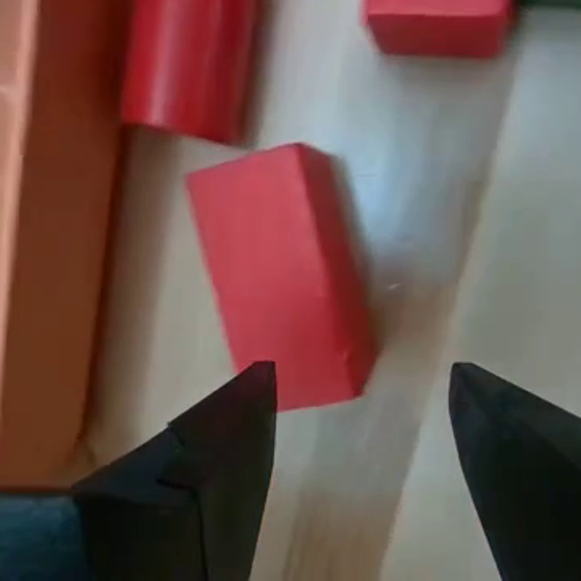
(1) How much more must the gripper move forward for its fingers to be level with the red block located at [263, 196]?
Solution: around 2.5 cm
(2) Aligning with the red block located at [263, 196]. Lateral correction? Vertical correction?
Solution: left by 2.3 cm; up by 3.6 cm
